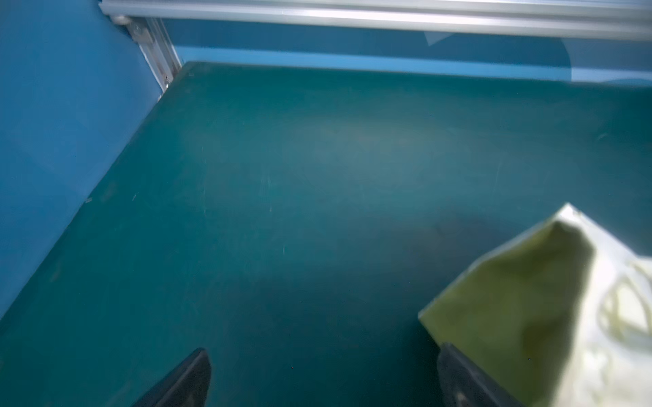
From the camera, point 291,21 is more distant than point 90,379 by 6.1 inches.
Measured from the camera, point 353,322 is 6.5 inches away.
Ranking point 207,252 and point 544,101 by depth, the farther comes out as point 544,101.
